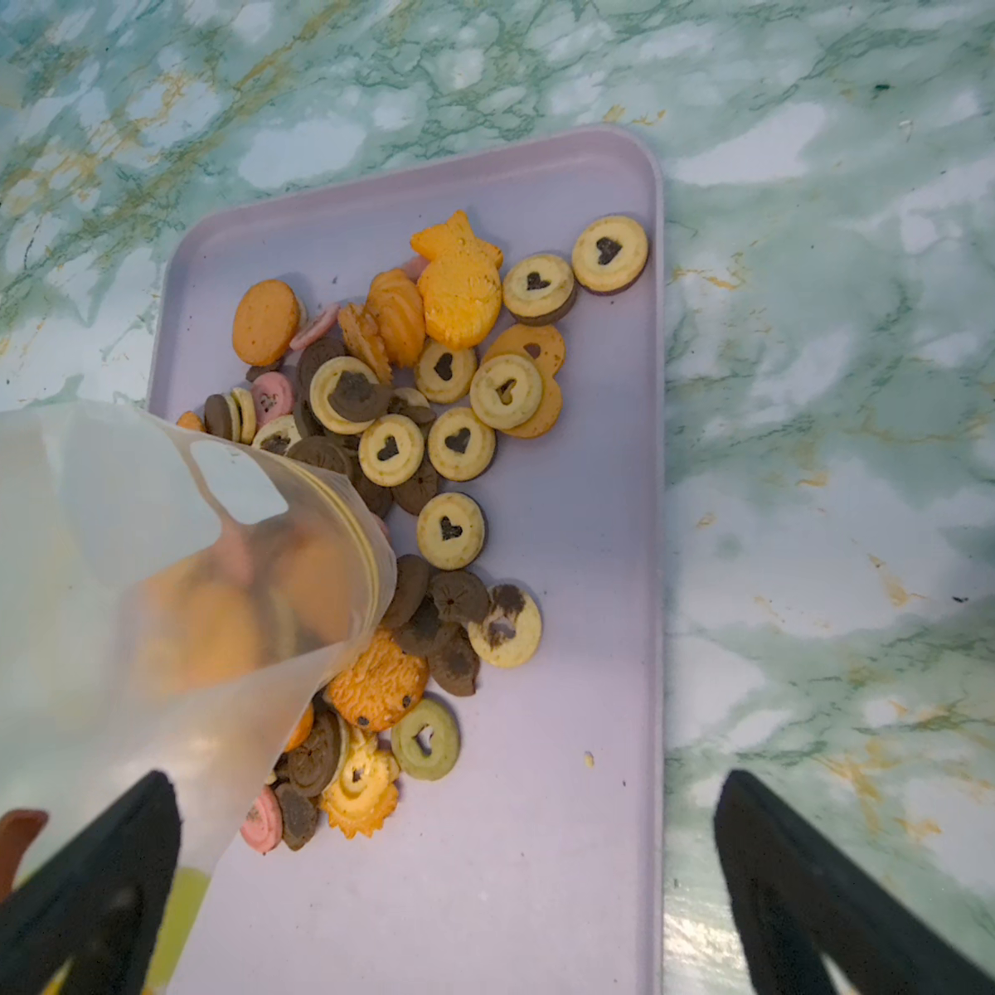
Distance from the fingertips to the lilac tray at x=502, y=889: 15.1cm.
